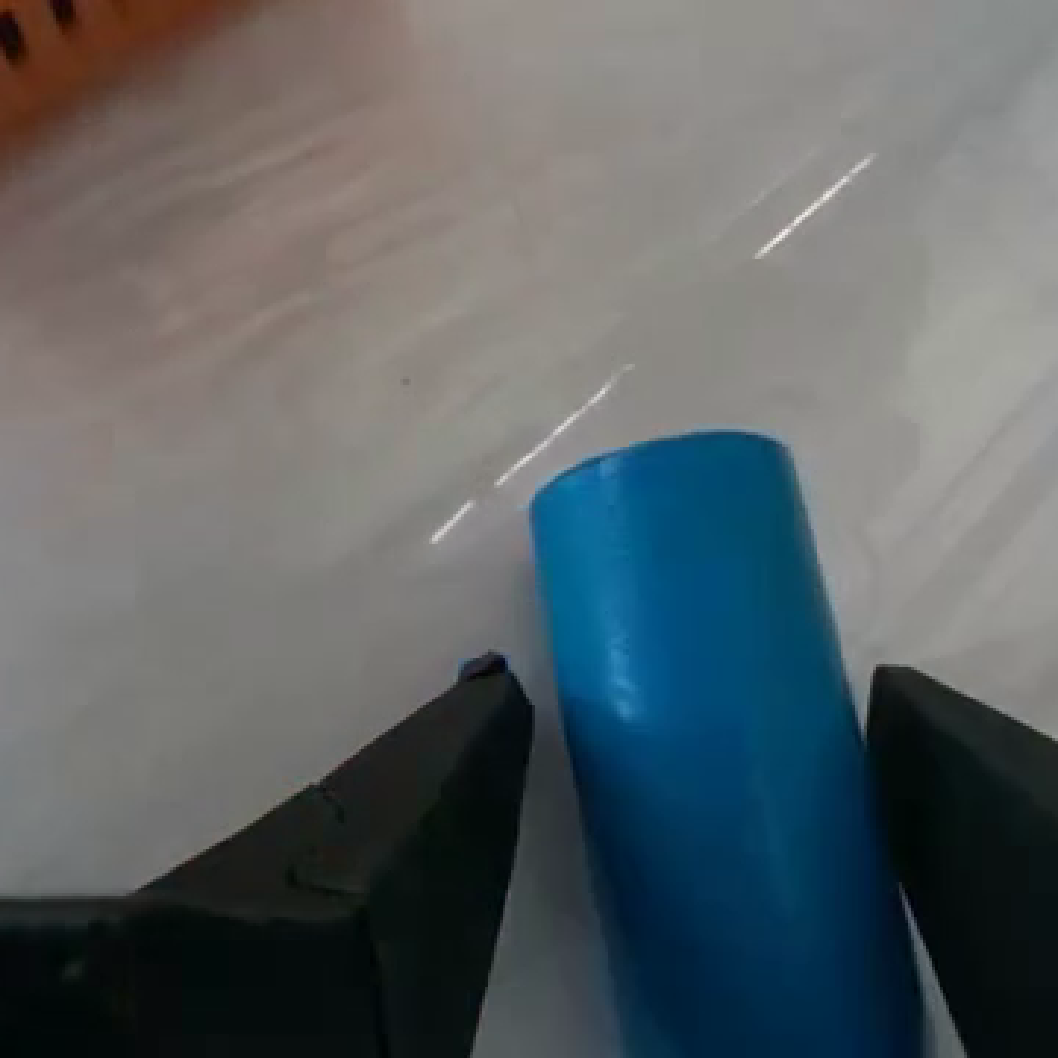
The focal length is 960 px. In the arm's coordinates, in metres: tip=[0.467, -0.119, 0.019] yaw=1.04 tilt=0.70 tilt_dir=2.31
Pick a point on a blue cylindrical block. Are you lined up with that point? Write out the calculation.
Blue cylindrical block: pixel (712, 733)
Going straight down, the gripper lands at: (701, 704)
Offset right in the picture ~ -0.005 m
Offset up in the picture ~ -0.005 m
Picture right, in the arm's axes = (cos(yaw), sin(yaw)) = (cos(1.04), sin(1.04)) = (0.506, 0.862)
Picture up, in the arm's axes = (-sin(yaw), cos(yaw)) = (-0.862, 0.506)
Move = offset right * picture right + offset up * picture up = -0.005 * (0.506, 0.862) + (-0.005) * (-0.862, 0.506) = (0.002, -0.007) m
New position = tip + move = (0.467, -0.119) + (0.002, -0.007) = (0.469, -0.126) m
Distance to move = sqrt(0.002**2 + (-0.007)**2) = 0.007 m
Lined up (within 0.02 m)? 0.007 < 0.02, so yes
